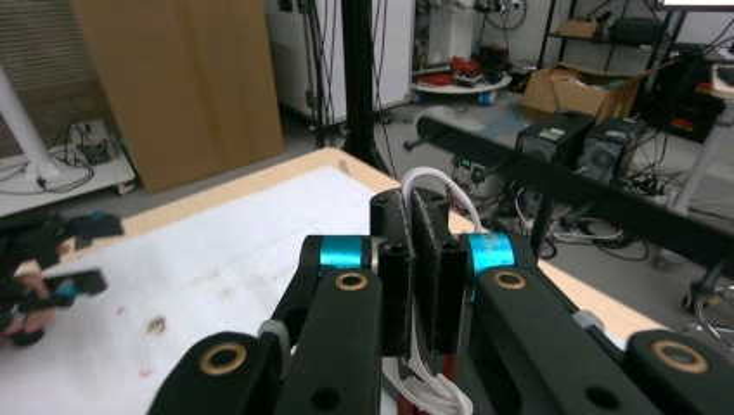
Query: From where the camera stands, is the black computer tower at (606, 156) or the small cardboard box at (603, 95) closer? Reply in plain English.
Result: The black computer tower is the nearer one.
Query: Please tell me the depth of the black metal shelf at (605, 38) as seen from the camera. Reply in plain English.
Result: 2.537m, roughly.
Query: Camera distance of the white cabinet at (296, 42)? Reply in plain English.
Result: 2.191m.
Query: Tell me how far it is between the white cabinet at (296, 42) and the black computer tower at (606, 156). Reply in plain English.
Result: About 1.713m.
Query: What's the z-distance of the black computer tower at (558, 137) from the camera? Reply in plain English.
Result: Around 1.467m.
